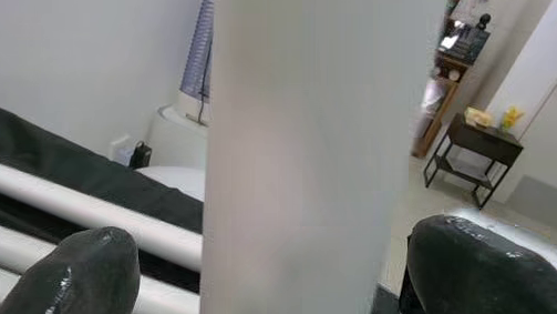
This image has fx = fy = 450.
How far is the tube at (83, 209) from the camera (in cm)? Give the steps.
Actual size ≈ 2.9 cm
Endpoints: (78, 223), (89, 195)
Apparent size = √((89 − 78)² + (223 − 195)²) = 30 px
Depth = focal length × actual size / apparent size = 450 × 2.9 / 30 = 43.5 cm
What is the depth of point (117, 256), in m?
0.090
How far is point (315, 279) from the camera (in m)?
0.080
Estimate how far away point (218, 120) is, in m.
0.079
